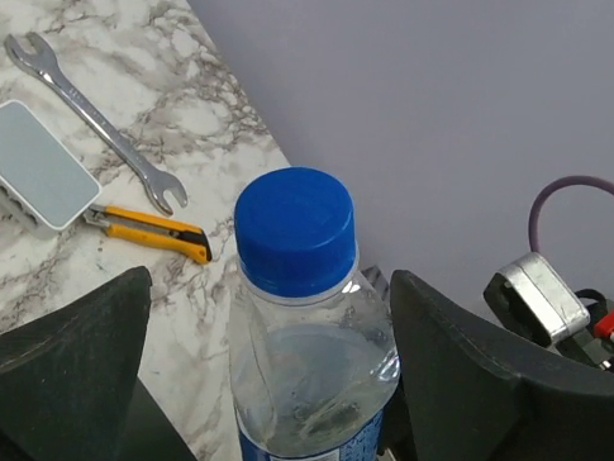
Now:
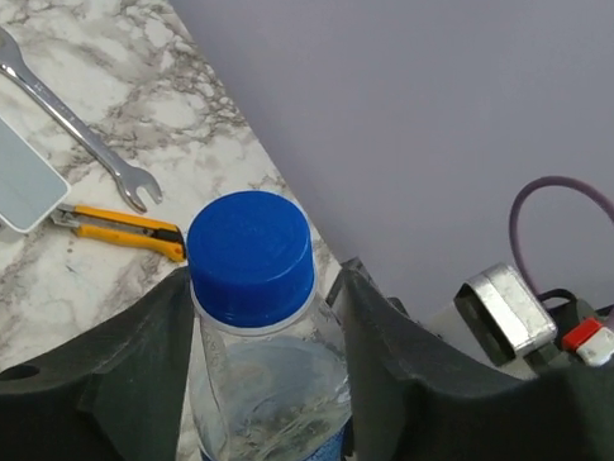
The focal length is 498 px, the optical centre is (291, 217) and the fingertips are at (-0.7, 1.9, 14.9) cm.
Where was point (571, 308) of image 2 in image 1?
[600, 307]
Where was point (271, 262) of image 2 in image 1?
[317, 229]
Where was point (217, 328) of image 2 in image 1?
[261, 298]
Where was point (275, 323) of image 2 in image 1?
[319, 293]
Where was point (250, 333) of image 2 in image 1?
[294, 303]
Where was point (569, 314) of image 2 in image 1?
[597, 311]
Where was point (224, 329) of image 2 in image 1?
[269, 300]
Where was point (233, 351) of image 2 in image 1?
[276, 324]
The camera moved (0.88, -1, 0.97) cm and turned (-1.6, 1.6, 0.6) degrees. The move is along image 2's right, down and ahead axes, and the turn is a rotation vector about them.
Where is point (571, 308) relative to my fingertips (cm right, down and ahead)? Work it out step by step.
Match in image 1: (600, 307)
Lens distortion: small
Corrected for the turn = (600, 307) rotated by (1.6, -1.6, -0.6) degrees = (581, 288)
Parallax in y = 288 - 308 = -20 px
Pixels from centre = 288 - 217 = 71 px
Depth = (focal length · move down - pixels from centre · move ahead) / parallax = (498 · (-1) - 71 · 0.97) / (-20) = (-498 - 68.87) / (-20) = -566.87 / (-20) = 28.3 cm
Right of the camera ≈ 16.1 cm
Down from the camera ≈ 5.2 cm
From the fingertips = (right, down, depth) - fingertips = (16.1, 5.2, 28.3) - (-0.7, 1.9, 14.9) = (16.8, 3.3, 13.4) cm
Between the fingers? no
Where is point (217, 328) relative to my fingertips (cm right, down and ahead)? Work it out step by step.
Match in image 1: (261, 298)
Lens distortion: small
Corrected for the turn = (261, 298) rotated by (1.6, -1.6, -0.6) degrees = (248, 284)
Parallax in y = 284 - 328 = -44 px
Pixels from centre = 284 - 217 = 67 px
Depth = (focal length · move down - pixels from centre · move ahead) / parallax = (498 · (-1) - 67 · 0.97) / (-44) = (-498 - 64.99) / (-44) = -562.99 / (-44) = 12.8 cm
Right of the camera = (x - centre x) · depth / focal length = (217 - 291) · 12.8 / 498 = -1.9 cm
Down from the camera = (y - centre y) · depth / focal length = (328 - 217) · 12.8 / 498 = 2.9 cm
From the fingertips = (right, down, depth) - fingertips = (-1.9, 2.9, 12.8) - (-0.7, 1.9, 14.9) = (-1.2, 1.0, -2.1) cm
Between the fingers? yes
